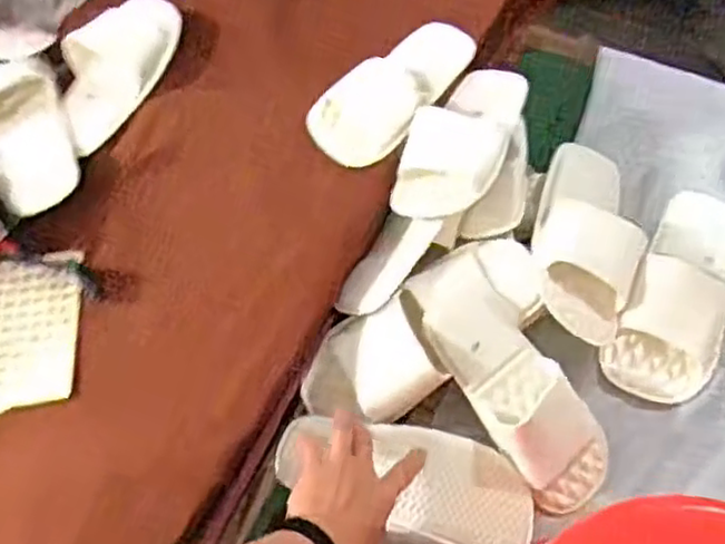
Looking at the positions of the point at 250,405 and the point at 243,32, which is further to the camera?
the point at 243,32

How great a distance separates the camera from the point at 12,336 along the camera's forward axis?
2.353 ft

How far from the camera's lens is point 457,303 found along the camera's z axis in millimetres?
763

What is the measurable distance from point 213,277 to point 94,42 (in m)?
0.327

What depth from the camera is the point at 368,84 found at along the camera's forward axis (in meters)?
0.833

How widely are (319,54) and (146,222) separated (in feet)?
1.008

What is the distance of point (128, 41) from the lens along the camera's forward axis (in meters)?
0.876

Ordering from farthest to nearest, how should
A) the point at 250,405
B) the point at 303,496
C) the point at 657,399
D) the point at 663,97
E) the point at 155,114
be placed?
the point at 663,97 → the point at 155,114 → the point at 657,399 → the point at 250,405 → the point at 303,496

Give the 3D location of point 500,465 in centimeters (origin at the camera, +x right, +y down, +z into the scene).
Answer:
(12.7, 17.8, 70.0)

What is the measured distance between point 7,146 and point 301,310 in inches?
14.45

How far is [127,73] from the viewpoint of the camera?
863 mm

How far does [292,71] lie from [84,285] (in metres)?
0.359

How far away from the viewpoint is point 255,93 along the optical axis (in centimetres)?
89.0

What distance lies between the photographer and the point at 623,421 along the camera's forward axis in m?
0.768

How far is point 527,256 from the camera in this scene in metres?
0.797

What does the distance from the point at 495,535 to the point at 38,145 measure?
1.996 feet

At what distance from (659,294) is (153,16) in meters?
0.653

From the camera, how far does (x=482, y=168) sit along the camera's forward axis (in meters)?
0.778

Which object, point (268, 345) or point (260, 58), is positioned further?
point (260, 58)

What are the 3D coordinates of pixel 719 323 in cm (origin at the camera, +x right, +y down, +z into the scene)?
(37.7, 5.5, 80.2)

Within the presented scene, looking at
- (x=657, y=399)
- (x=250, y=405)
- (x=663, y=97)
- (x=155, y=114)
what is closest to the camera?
(x=250, y=405)

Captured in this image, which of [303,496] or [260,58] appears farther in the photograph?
[260,58]

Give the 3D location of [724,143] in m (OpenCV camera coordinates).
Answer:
(0.455, -0.162, 0.955)
